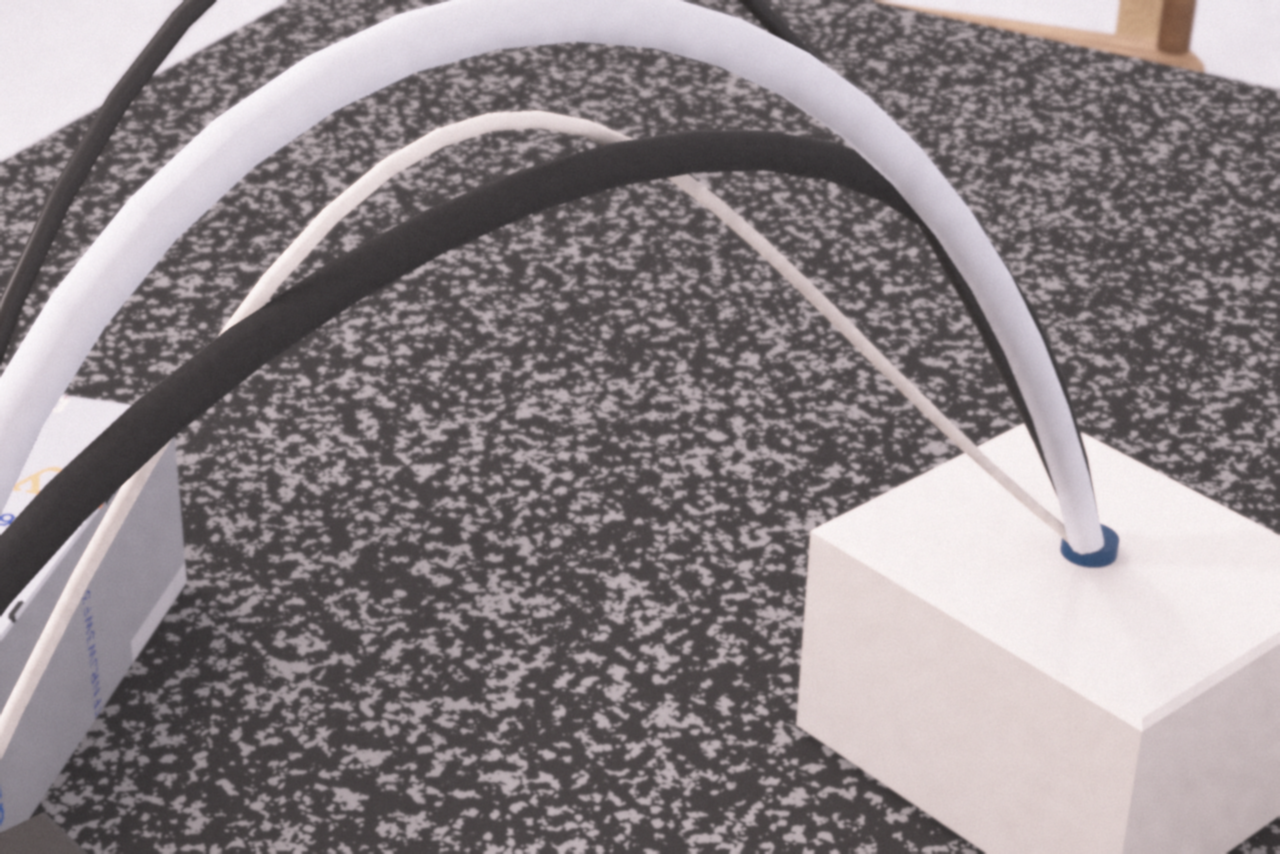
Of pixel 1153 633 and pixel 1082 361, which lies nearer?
pixel 1153 633

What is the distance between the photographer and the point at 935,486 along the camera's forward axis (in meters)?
0.73

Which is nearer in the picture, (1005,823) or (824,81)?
(824,81)

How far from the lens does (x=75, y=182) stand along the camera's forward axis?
41.3cm

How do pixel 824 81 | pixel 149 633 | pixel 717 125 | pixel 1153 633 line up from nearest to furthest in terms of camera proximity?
pixel 824 81
pixel 1153 633
pixel 149 633
pixel 717 125

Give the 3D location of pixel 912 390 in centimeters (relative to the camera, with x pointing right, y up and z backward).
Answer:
(6.8, 0.9, -62.9)

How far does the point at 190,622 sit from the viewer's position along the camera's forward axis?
787mm

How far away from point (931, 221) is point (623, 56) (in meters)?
0.65

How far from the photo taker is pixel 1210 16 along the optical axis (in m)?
3.38

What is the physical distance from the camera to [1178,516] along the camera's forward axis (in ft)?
2.36

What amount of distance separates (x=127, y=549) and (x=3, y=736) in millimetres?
306

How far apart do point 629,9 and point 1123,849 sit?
322mm

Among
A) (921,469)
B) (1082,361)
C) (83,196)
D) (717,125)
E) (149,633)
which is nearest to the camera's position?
(149,633)

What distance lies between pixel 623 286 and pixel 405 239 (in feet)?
1.73

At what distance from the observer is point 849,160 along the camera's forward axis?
55.9cm

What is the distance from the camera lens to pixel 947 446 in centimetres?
88.7

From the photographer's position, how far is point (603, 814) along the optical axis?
0.71 metres

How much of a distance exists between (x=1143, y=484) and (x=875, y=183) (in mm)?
201

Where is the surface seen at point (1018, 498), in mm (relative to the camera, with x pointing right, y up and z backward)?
(101, -19, -676)

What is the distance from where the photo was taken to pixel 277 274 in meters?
0.44

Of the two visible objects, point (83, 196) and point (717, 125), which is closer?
point (83, 196)

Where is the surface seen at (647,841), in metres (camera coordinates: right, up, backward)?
(0.002, -0.115, -0.705)

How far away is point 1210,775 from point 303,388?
1.227 feet
